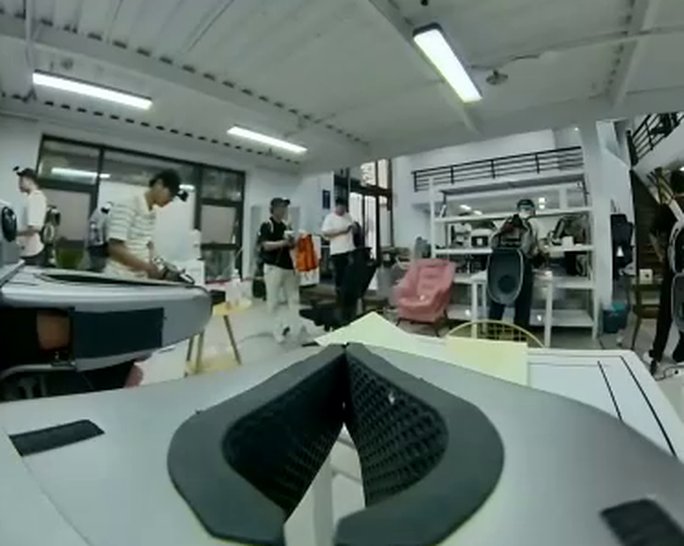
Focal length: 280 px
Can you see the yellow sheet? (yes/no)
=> Yes
